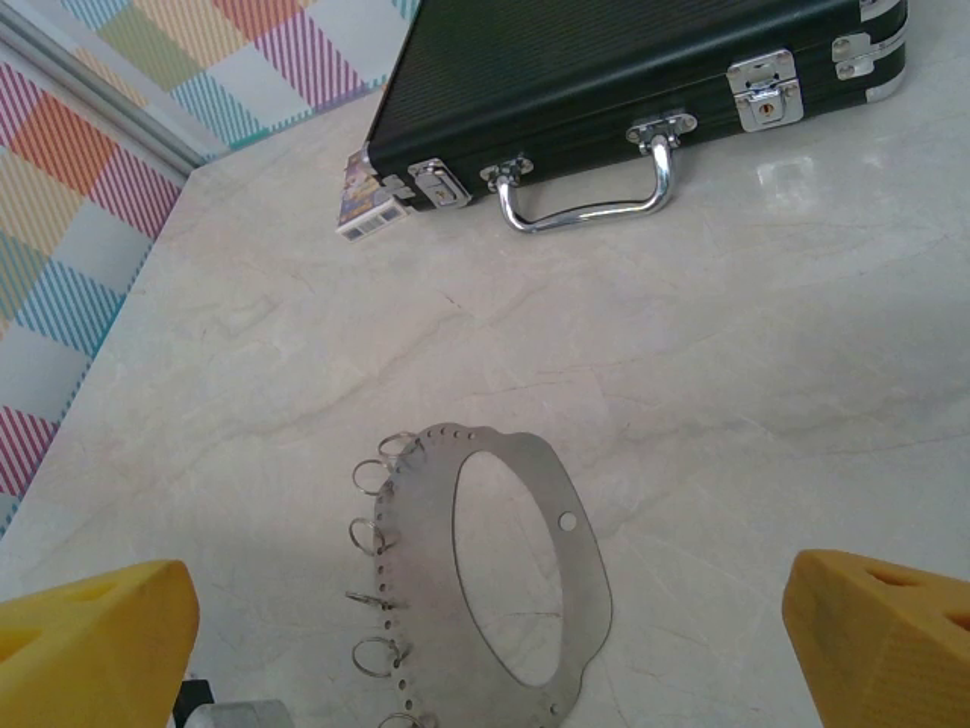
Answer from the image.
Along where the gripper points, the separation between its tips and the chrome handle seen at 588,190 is 11.5 in.
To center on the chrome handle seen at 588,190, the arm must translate right.
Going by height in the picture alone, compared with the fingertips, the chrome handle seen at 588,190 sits higher.
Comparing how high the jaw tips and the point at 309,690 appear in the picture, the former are higher.
